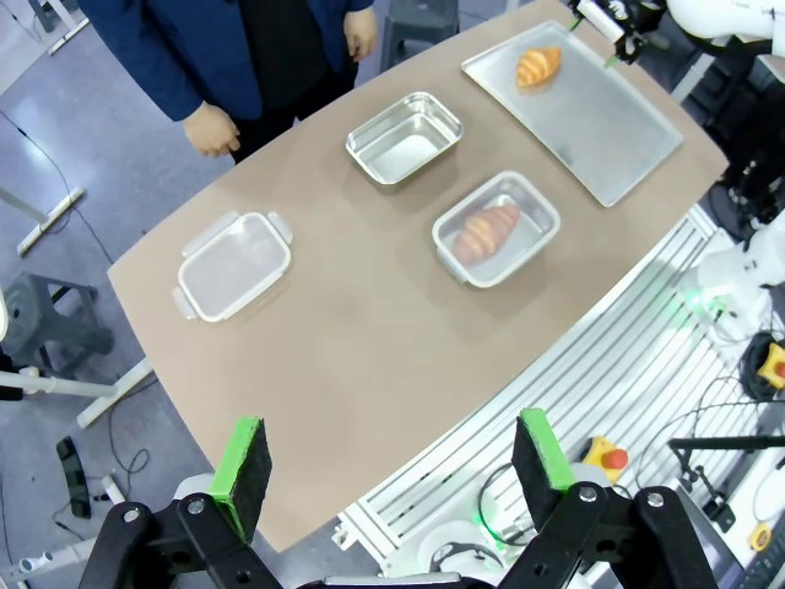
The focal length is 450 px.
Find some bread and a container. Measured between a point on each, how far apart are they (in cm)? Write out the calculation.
Bread: at (486, 230), depth ≈ 69.2 cm
Container: at (537, 226), depth ≈ 71.9 cm
Difference in the image plane ≈ 9.8 cm
Depth difference = 71.9 − 69.2 = 2.7 cm
Distance = √(difference in the image plane² + depth difference²) = √(9.8² + 2.7²) = 10.2 cm
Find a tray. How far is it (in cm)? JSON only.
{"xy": [590, 115], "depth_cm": 78.8}
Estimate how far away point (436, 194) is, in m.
0.75
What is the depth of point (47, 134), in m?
1.85
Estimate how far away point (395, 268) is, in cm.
72.0
